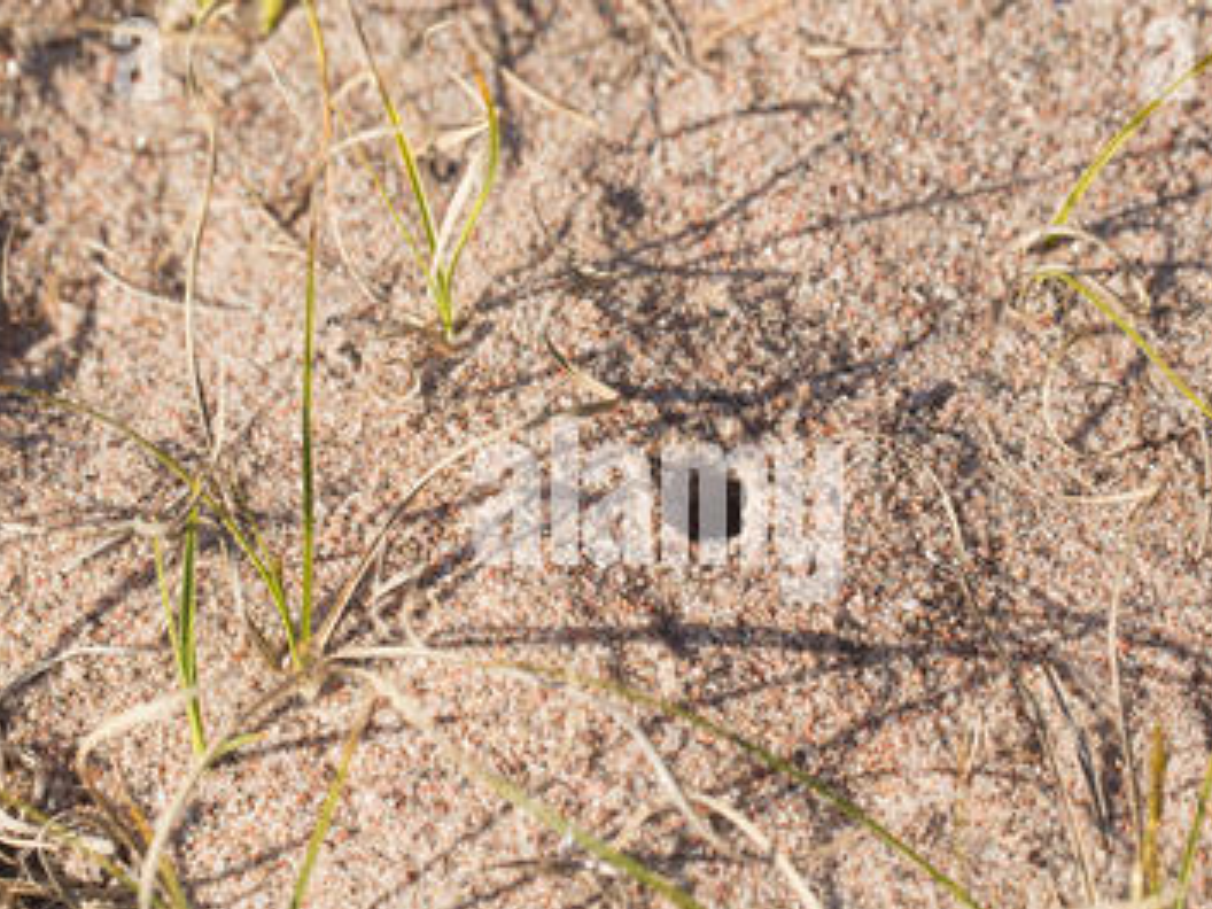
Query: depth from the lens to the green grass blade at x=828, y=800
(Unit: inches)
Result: Roughly 11.9 in
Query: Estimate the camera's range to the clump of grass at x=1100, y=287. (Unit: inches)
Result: Roughly 13.0 in
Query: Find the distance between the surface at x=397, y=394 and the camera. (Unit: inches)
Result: Roughly 12.8 in
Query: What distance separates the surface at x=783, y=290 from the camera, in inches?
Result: Roughly 13.0 in
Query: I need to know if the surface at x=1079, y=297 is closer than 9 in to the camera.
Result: No
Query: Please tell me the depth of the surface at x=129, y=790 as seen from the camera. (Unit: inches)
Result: Roughly 12.2 in
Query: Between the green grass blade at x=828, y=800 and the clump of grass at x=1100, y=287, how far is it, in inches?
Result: Roughly 3.8 in
